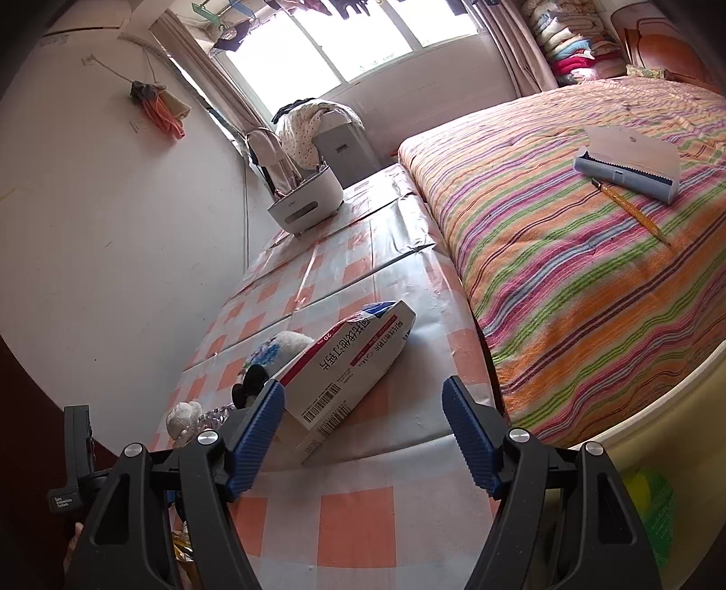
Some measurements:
(1) What's the range from the camera to the checked worktop at pixel (355, 522) in cm? Just the number.
Solution: 13.3
(2) Along the viewing direction, how far away is the point at (530, 131) in cm? Just the number.
Solution: 47.1
(3) closer to camera: the point at (255, 143) or the point at (378, 115)?
Solution: point at (255, 143)
(4) Let me check the distance from the point at (313, 212) to the checked worktop at pixel (355, 522). Give it in cm. Just the number.
Solution: 70.5
(5) Please give distance of the point at (255, 143) from the point at (178, 202). Give it in cm. Just the number.
Solution: 72.2
(6) I need the actual distance from the point at (300, 138) to the point at (530, 131), not the on-screen one. Give it in cm. Just the number.
Solution: 169.0
